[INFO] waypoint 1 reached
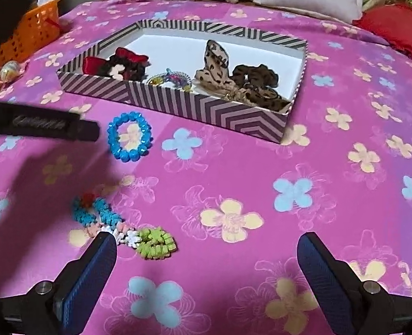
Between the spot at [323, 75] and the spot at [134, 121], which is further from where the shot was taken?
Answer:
The spot at [323, 75].
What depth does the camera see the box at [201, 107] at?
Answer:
24.7 cm.
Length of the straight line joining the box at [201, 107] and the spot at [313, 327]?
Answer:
21.7 cm.
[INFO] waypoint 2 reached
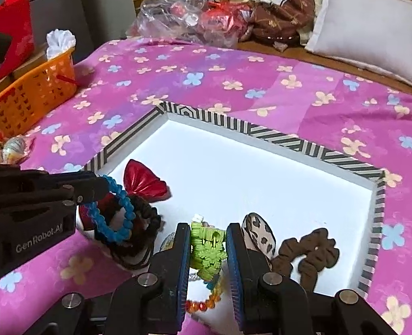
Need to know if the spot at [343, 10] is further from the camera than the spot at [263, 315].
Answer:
Yes.
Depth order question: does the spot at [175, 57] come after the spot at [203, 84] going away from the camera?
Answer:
Yes.
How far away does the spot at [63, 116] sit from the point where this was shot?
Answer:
47.0 cm.
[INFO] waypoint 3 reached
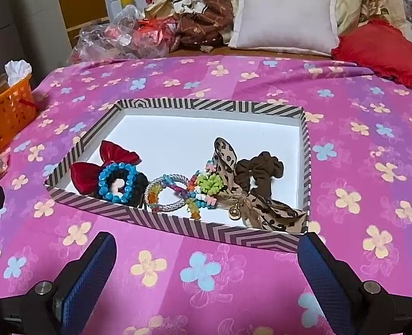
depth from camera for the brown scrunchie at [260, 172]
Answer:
27.8 cm.
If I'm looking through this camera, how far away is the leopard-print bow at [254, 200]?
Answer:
25.6 cm.
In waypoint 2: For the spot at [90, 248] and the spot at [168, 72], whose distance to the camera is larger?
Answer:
The spot at [168, 72].
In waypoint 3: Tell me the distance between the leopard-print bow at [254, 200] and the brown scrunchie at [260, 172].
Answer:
3.8 cm.
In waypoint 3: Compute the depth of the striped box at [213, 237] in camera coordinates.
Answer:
24.1 cm.
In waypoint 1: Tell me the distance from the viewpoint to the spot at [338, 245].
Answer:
16.9 cm.
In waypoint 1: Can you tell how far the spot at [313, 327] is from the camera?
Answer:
13.1 cm.
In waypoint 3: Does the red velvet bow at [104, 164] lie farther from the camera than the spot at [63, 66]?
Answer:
No.
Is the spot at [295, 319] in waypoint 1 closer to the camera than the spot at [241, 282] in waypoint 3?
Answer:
Yes.
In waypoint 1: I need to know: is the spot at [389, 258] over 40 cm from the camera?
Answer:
No.
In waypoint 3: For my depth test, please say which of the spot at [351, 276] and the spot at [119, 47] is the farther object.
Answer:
The spot at [119, 47].
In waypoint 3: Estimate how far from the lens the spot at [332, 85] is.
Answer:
49.2 cm.
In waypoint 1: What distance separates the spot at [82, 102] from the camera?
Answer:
30.8 cm.
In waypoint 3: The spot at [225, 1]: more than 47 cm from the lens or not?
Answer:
Yes.
